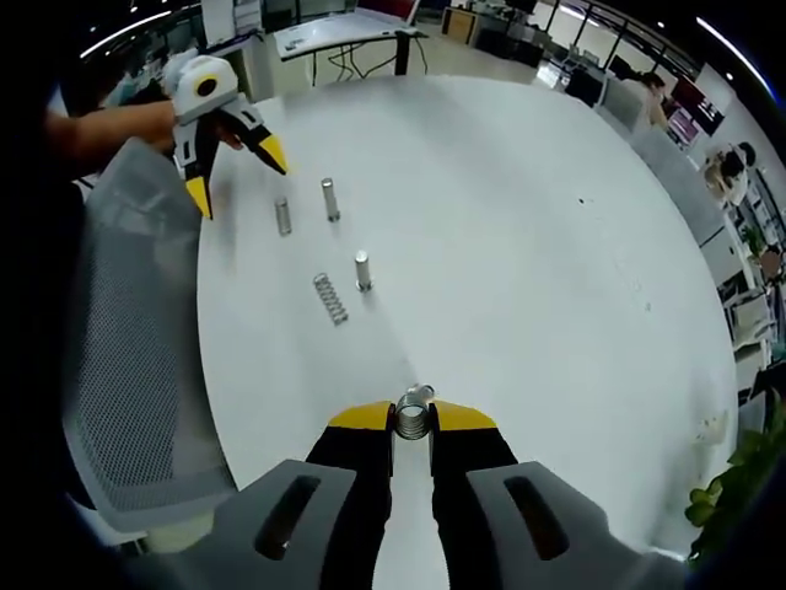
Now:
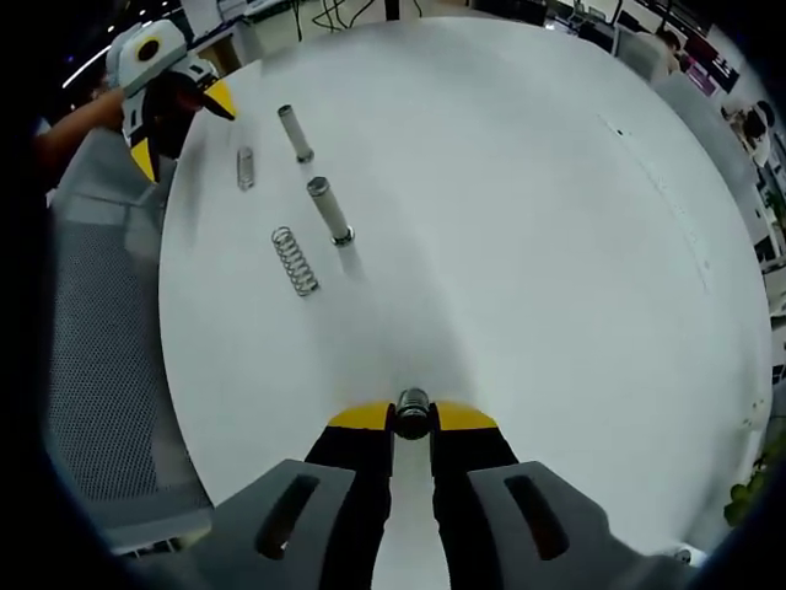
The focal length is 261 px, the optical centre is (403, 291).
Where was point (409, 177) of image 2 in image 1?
[412, 244]
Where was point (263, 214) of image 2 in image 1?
[301, 258]
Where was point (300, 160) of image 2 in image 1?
[330, 218]
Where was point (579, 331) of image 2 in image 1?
[524, 358]
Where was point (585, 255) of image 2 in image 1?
[533, 305]
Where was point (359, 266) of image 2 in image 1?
[379, 306]
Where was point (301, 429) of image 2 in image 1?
[330, 418]
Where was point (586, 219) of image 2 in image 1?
[538, 279]
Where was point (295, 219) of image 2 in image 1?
[328, 267]
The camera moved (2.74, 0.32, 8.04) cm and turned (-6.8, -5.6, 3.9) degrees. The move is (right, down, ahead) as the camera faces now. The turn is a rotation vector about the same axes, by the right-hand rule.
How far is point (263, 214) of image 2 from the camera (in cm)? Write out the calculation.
Match in image 1: (301, 258)
Lens distortion: too large to triangulate
Depth by eye ≈ 18.2 cm
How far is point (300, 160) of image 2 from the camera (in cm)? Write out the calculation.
Match in image 1: (330, 218)
Lens distortion: too large to triangulate
Depth by eye ≈ 19.6 cm
